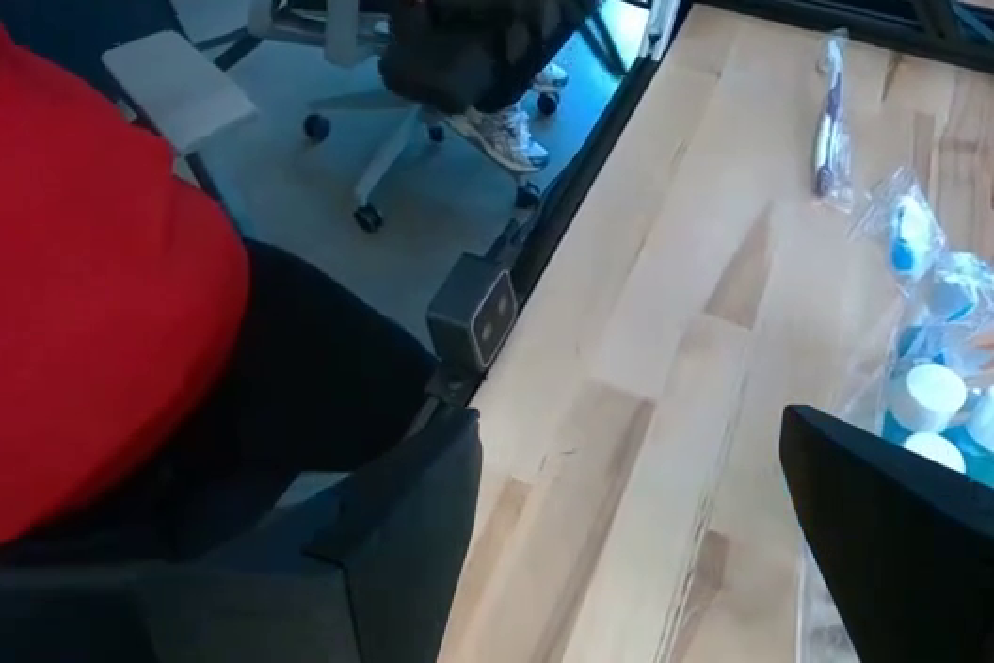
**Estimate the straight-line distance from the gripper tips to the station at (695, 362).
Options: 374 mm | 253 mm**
253 mm

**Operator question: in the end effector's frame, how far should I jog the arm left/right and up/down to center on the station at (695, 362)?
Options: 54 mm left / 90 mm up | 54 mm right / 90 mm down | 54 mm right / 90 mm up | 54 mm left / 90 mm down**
54 mm right / 90 mm down

